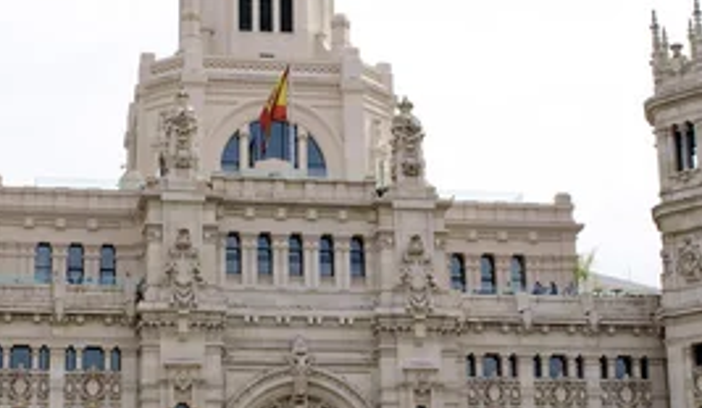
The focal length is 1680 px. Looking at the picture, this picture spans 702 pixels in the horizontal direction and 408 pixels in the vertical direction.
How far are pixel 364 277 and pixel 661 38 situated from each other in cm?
1827

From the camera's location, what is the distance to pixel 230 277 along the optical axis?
7613 centimetres

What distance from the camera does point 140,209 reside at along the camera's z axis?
254ft

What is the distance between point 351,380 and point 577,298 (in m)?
11.6

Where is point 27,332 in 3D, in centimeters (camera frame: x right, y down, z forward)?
(-1424, 568, 7351)

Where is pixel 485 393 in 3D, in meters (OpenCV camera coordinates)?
(6.10, 8.64, 77.15)

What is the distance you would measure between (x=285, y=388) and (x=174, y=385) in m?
5.13

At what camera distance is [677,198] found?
77.2m

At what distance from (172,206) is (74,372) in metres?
8.49

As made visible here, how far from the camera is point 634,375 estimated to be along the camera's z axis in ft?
258

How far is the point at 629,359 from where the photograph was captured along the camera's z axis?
79005mm

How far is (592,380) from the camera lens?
3081 inches

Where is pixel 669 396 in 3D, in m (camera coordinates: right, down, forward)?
(14.53, 8.78, 77.72)

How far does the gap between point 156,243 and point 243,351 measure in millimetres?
6163

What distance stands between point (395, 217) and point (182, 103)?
1121 centimetres

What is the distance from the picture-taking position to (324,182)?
3032 inches

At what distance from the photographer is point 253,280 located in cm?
7618

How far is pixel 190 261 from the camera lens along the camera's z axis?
243 ft
